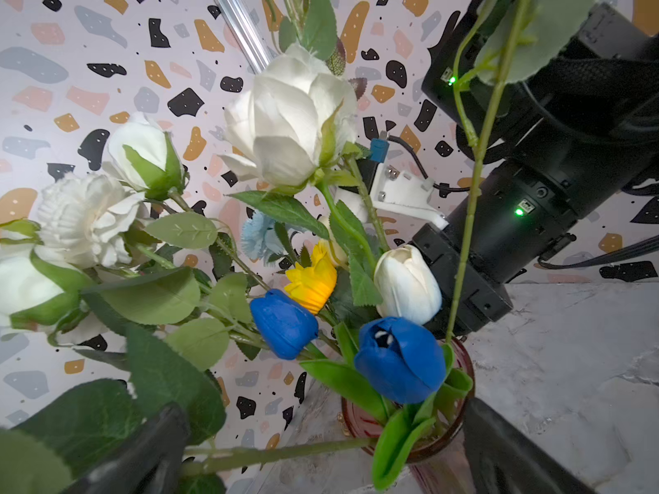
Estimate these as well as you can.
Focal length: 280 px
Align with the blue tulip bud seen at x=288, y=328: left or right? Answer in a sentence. The blue tulip bud seen at x=288, y=328 lies to the gripper's left.
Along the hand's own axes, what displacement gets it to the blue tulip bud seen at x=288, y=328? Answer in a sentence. Using the gripper's own axes, the move from the fingertips to the blue tulip bud seen at x=288, y=328 is 0.023 m to the left, 0.033 m down and 0.080 m forward.
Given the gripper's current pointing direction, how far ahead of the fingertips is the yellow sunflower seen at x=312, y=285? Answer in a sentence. The fingertips would draw level with the yellow sunflower seen at x=312, y=285 after a forward move of 0.117 m.
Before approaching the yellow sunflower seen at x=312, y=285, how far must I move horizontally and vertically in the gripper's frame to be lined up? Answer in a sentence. To center the yellow sunflower seen at x=312, y=285 on the tool axis, the gripper moves 0.008 m to the left and 0.026 m down.
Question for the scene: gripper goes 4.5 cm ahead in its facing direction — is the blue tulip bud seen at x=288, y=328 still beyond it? Yes.
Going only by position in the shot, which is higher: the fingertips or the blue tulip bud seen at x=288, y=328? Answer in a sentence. In the shot, the blue tulip bud seen at x=288, y=328 appears higher than the fingertips.
